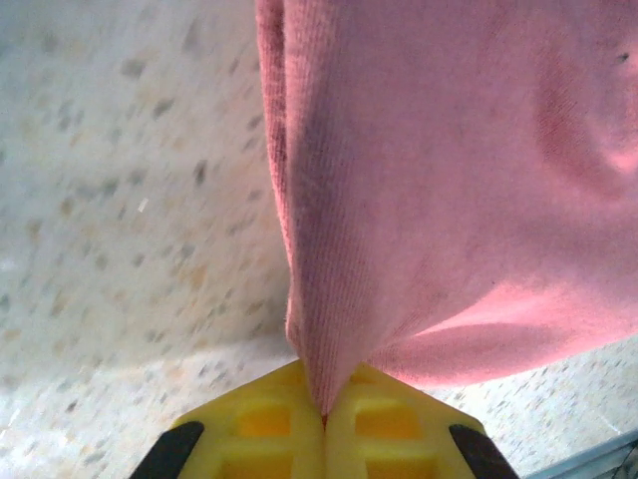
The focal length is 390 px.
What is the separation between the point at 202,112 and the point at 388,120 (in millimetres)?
37

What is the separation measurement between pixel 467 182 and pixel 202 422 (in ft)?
0.249

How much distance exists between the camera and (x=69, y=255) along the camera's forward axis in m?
0.077

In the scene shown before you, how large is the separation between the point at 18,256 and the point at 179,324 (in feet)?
0.117

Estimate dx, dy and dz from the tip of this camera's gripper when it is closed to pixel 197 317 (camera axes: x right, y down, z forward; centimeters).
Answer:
(-3.1, -1.5, 0.1)

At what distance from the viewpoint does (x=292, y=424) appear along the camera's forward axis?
0.065 meters

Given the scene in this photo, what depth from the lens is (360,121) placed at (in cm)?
7.5

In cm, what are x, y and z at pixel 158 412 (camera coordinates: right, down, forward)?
(-4.3, 4.6, 10.3)

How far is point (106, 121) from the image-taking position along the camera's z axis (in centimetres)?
6.9

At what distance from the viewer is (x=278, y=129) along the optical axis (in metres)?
0.078

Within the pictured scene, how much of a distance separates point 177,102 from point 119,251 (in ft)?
0.108

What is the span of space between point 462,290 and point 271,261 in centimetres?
5.0

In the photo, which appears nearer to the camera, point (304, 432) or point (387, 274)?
point (304, 432)

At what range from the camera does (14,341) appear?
3.15 inches

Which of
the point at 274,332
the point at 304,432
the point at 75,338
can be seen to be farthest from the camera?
the point at 274,332

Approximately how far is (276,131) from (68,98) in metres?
0.036

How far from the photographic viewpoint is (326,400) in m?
0.070

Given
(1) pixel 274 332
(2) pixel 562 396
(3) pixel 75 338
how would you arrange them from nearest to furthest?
(3) pixel 75 338
(1) pixel 274 332
(2) pixel 562 396

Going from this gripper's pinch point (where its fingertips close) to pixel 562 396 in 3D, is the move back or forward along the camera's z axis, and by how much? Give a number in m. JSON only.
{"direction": "forward", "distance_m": 0.102}

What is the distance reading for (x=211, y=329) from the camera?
9.7 cm

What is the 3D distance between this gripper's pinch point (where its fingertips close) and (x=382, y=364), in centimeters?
2.0

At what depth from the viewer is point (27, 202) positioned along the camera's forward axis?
0.070 m

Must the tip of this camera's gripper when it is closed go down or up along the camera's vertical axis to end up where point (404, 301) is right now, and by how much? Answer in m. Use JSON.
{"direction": "up", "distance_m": 0.019}

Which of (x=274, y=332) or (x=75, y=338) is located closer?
(x=75, y=338)

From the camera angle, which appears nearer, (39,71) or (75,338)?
(39,71)

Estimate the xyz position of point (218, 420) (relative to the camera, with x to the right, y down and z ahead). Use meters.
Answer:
(-0.017, 0.030, 0.064)

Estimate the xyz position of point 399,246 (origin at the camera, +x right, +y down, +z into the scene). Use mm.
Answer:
(18, 2, 86)
